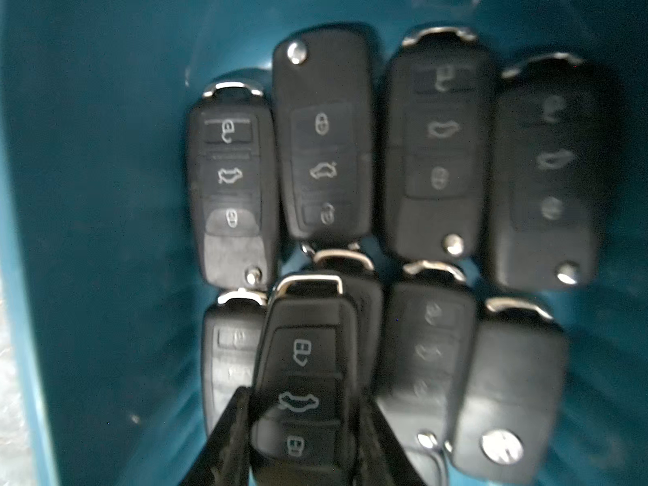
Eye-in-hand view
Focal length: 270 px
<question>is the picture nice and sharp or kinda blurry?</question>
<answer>kinda blurry and soft</answer>
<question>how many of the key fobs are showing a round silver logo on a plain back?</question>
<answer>there's just one showing a round logo.</answer>
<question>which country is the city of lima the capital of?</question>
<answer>peru</answer>
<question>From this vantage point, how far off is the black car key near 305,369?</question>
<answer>8 cm.</answer>
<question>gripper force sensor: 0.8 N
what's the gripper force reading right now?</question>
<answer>0.8 N</answer>
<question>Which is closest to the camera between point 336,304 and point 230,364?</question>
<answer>Point 336,304.</answer>
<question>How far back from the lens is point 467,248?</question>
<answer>9 cm.</answer>
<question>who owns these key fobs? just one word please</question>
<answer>unknown</answer>
